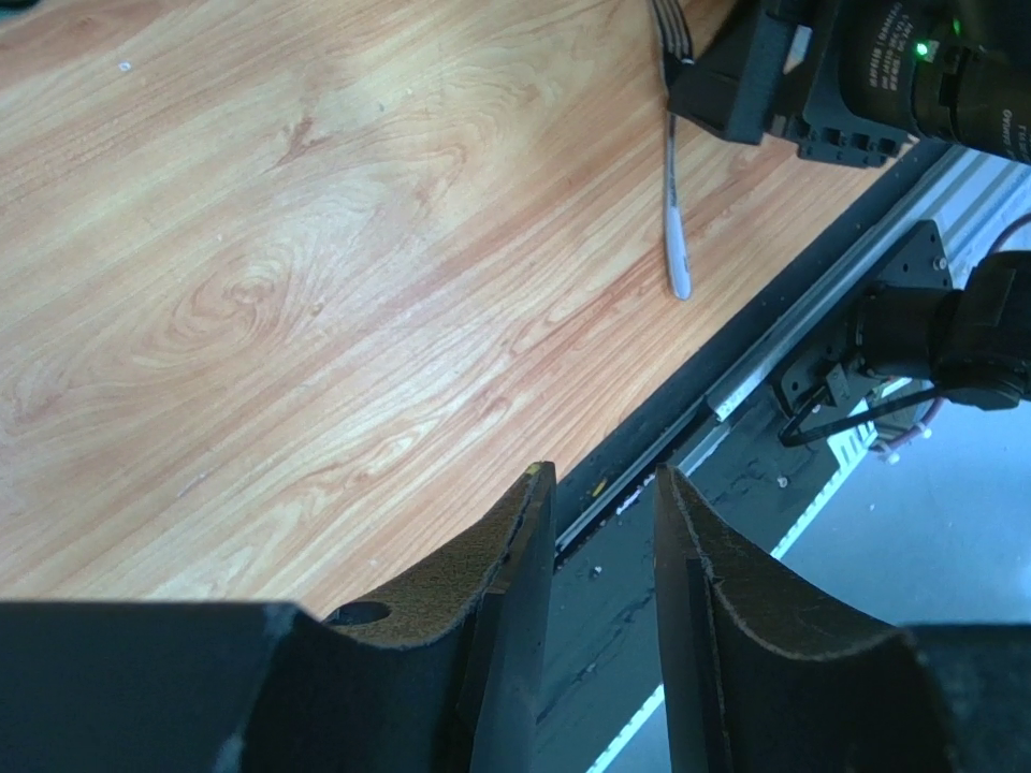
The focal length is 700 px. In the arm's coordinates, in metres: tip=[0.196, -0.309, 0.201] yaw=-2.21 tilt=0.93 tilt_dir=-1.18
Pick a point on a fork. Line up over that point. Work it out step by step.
Fork: at (671, 41)
Spot straight below the gripper: (358, 390)
Error right in the image: about 0.166 m
Error up in the image: about 0.179 m
Image right, in the arm's axes = (cos(yaw), sin(yaw)) = (cos(-2.21), sin(-2.21)) = (-0.597, -0.803)
Image up, in the arm's axes = (-sin(yaw), cos(yaw)) = (0.803, -0.597)
Move = error right * image right + error up * image up = 0.166 * (-0.597, -0.803) + 0.179 * (0.803, -0.597) = (0.045, -0.240) m
New position = tip + move = (0.196, -0.309) + (0.045, -0.240) = (0.241, -0.549) m
Length of the move = sqrt(0.045^2 + (-0.240)^2) = 0.244 m
Lined up before the move (within 0.02 m)? 0.244 >= 0.02, so no
